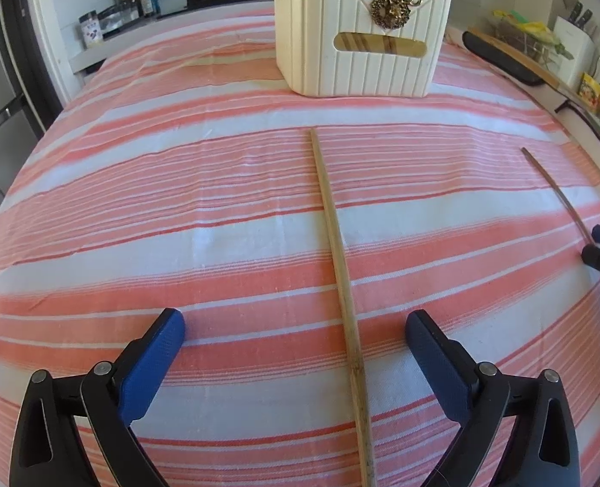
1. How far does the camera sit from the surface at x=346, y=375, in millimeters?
98 mm
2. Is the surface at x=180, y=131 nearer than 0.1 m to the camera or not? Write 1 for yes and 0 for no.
0
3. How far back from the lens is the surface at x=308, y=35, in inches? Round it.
7 in
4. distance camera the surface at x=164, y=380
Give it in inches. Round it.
4 in
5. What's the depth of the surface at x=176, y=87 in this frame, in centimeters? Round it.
24 cm
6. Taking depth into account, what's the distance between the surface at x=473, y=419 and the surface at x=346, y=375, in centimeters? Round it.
6 cm
